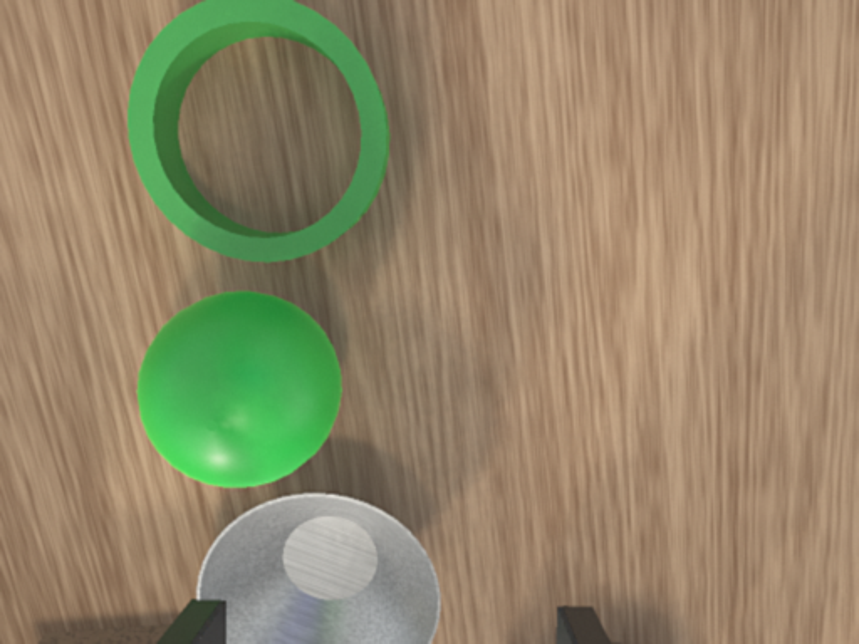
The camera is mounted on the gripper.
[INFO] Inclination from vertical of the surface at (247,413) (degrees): 70
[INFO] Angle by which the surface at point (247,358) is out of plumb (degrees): 53
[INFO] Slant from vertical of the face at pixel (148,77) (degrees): 90
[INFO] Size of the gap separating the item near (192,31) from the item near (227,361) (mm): 12
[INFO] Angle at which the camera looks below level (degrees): 77
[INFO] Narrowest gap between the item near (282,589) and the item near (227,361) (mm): 12
